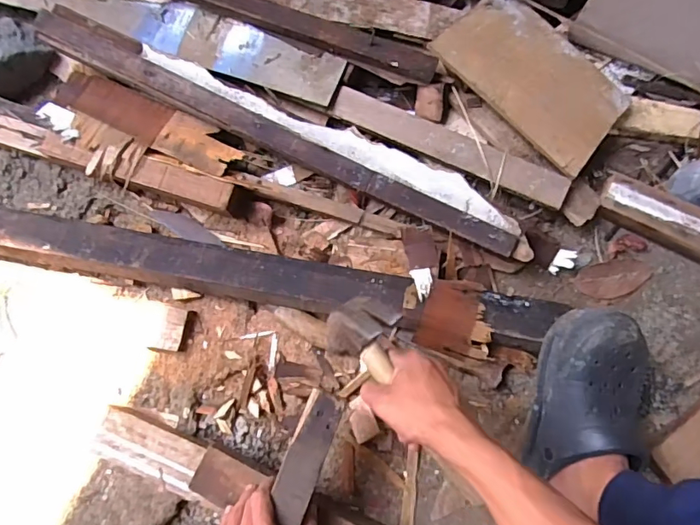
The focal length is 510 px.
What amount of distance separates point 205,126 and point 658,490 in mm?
690

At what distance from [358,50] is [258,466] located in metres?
0.567

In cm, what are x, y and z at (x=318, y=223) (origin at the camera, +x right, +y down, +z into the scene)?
(-4.8, -6.1, 76.6)

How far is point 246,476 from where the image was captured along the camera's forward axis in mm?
616

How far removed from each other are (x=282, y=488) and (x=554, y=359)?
0.340 meters

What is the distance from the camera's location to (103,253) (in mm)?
683

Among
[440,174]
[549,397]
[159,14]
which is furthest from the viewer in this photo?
[159,14]

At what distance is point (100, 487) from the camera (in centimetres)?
67.7

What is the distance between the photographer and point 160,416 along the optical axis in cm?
69.6

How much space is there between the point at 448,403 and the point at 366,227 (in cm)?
34.2

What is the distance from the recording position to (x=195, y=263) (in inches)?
26.97

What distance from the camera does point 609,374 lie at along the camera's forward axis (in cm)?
58.2

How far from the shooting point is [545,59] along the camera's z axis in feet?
2.321

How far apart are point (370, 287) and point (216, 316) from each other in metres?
0.229

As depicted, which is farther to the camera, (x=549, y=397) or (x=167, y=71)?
(x=167, y=71)

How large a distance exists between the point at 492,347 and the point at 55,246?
606 millimetres

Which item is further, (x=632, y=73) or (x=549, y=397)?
(x=632, y=73)

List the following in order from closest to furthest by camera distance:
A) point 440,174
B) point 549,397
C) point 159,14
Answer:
point 549,397 < point 440,174 < point 159,14

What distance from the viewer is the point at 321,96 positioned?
710 millimetres

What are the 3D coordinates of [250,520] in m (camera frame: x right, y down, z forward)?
(-0.102, 0.264, 0.532)

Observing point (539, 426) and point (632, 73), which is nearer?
point (539, 426)

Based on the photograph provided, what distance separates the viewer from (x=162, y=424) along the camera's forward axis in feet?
2.242

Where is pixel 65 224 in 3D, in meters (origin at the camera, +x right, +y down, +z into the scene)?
(-0.393, -0.054, 0.690)
